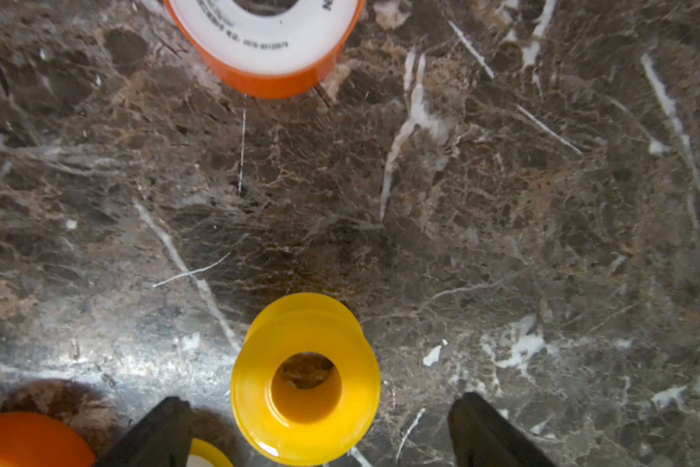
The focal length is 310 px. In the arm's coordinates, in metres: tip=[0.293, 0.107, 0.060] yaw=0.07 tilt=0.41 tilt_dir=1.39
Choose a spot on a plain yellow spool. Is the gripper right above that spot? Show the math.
Plain yellow spool: at (305, 380)
Spot straight below the gripper: (310, 341)
Gap right in the picture ~ -0.002 m
Gap up in the picture ~ -0.017 m
Picture right, in the arm's axes = (cos(yaw), sin(yaw)) = (cos(0.07), sin(0.07)) = (0.998, 0.070)
Picture up, in the arm's axes = (-sin(yaw), cos(yaw)) = (-0.070, 0.998)
Move = gap right * picture right + gap up * picture up = -0.002 * (0.998, 0.070) + (-0.017) * (-0.070, 0.998) = (-0.001, -0.017) m
Target = tip + move = (0.293, 0.107) + (-0.001, -0.017) = (0.292, 0.090) m
Length of the move = sqrt((-0.001)**2 + (-0.017)**2) = 0.017 m
Lined up (within 0.02 m)? 0.017 < 0.02, so yes
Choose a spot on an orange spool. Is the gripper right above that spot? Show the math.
Orange spool: at (263, 19)
Spot straight below the gripper: (310, 341)
Gap right in the picture ~ -0.020 m
Gap up in the picture ~ 0.119 m
Picture right, in the arm's axes = (cos(yaw), sin(yaw)) = (cos(0.07), sin(0.07)) = (0.998, 0.070)
Picture up, in the arm's axes = (-sin(yaw), cos(yaw)) = (-0.070, 0.998)
Move = gap right * picture right + gap up * picture up = -0.020 * (0.998, 0.070) + 0.119 * (-0.070, 0.998) = (-0.028, 0.117) m
Target = tip + move = (0.293, 0.107) + (-0.028, 0.117) = (0.265, 0.224) m
Length of the move = sqrt((-0.028)**2 + 0.117**2) = 0.120 m
Lined up (within 0.02 m)? 0.120 >= 0.02, so no
